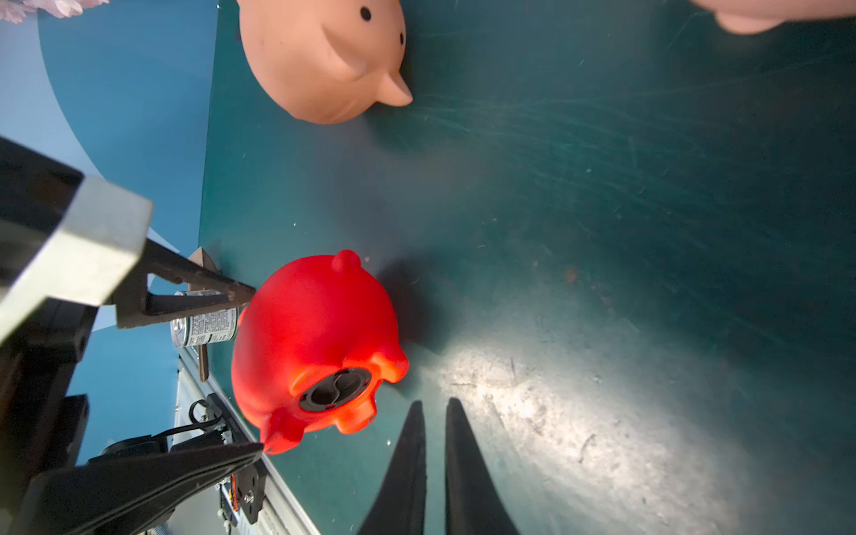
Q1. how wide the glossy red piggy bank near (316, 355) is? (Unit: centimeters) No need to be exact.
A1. That'd be about 10 cm.

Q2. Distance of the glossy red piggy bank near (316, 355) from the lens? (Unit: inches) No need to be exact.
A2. 6 in.

